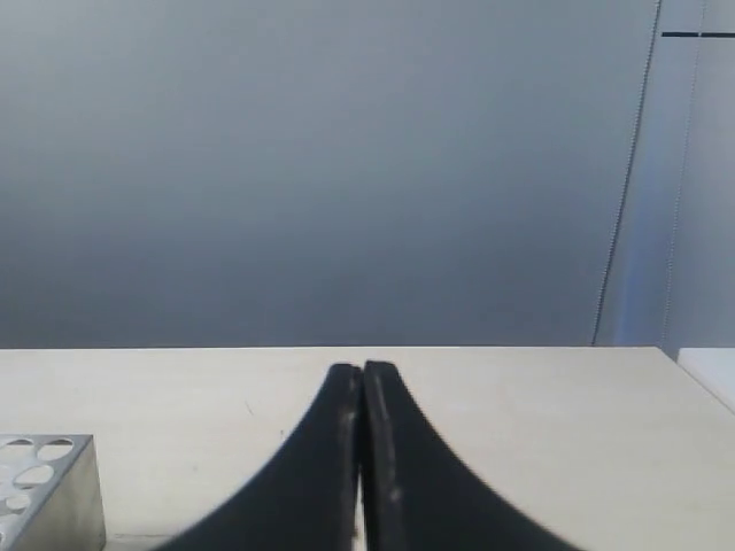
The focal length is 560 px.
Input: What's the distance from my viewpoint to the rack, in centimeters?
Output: approximately 32.9 cm
